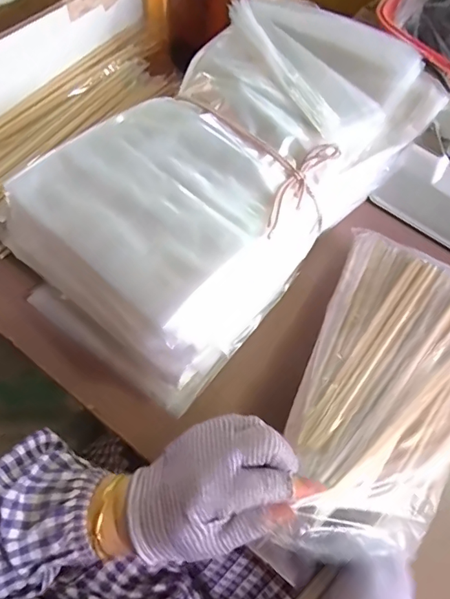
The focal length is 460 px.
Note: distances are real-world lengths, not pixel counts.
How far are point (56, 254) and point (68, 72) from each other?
301 mm

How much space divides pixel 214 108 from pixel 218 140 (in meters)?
0.069

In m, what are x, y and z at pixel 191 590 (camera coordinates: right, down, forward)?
(-0.032, 0.281, 0.424)

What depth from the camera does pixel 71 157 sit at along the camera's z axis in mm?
449

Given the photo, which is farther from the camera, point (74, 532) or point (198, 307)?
point (198, 307)

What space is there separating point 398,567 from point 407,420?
0.349 ft

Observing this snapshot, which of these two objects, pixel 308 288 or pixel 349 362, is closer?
pixel 349 362

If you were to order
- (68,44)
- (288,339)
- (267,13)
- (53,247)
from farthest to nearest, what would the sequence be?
(68,44) → (267,13) → (288,339) → (53,247)

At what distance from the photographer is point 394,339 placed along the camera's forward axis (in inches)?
15.99

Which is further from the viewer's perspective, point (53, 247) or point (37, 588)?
point (53, 247)

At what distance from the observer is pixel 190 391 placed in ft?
1.426

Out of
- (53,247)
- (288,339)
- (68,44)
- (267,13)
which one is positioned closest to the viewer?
(53,247)

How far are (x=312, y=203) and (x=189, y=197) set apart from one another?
126 millimetres

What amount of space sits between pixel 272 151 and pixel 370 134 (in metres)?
0.103

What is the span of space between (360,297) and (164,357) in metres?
0.198

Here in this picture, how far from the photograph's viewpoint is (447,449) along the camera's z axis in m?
0.351

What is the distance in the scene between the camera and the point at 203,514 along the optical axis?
0.268 meters

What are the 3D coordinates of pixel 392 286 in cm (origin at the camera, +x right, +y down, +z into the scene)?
(16.4, -1.2, 44.7)

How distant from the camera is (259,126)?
477mm

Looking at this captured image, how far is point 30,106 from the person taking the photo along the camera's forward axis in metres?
0.564

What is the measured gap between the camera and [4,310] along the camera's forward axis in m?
0.458

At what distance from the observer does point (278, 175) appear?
456 mm

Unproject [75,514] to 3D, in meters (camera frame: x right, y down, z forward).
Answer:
(-0.097, 0.140, 0.290)
